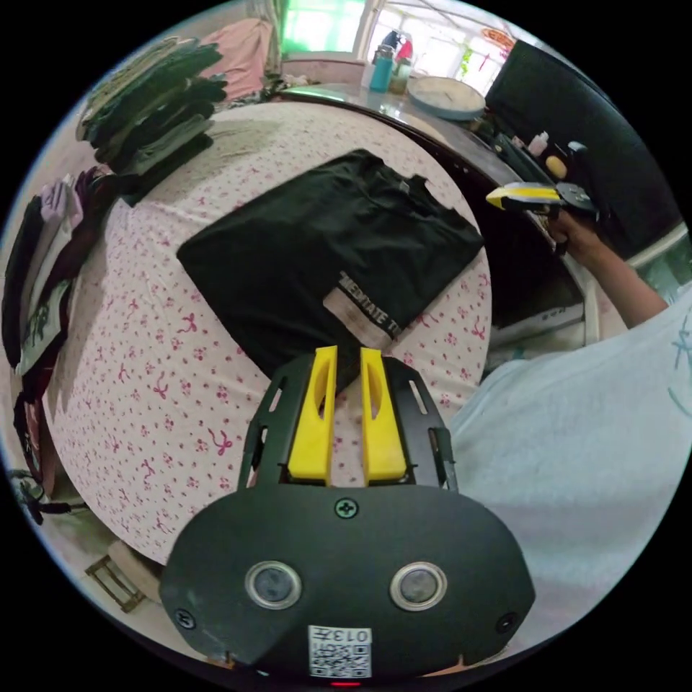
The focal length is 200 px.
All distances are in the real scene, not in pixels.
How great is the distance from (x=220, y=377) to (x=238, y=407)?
0.040 meters

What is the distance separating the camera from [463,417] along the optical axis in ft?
0.730

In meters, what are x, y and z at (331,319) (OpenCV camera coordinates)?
(-0.019, -0.034, 0.216)

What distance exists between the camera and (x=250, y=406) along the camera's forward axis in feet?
0.659

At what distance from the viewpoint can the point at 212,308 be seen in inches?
7.99

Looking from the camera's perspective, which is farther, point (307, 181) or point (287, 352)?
point (307, 181)

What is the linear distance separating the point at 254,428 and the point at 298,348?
0.455ft

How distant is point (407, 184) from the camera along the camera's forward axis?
0.851 feet

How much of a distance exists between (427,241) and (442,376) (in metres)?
0.186

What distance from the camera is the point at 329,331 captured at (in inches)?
8.41

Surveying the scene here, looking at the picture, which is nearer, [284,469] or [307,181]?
[284,469]

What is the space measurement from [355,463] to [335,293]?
186mm

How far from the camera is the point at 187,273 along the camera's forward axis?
20.5 centimetres

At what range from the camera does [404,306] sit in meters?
0.229

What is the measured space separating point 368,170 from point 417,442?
0.409 meters

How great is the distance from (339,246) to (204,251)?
0.183 metres

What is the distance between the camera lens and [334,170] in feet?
0.854

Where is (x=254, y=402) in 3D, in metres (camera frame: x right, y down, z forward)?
(-0.103, 0.055, 0.202)

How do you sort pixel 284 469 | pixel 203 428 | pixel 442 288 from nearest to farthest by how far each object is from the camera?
pixel 284 469 → pixel 203 428 → pixel 442 288

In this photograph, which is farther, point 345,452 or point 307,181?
point 307,181

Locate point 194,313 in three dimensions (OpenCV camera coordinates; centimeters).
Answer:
(-19.3, -4.8, 20.8)

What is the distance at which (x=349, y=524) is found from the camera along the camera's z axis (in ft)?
0.138

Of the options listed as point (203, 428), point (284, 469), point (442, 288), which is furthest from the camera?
point (442, 288)
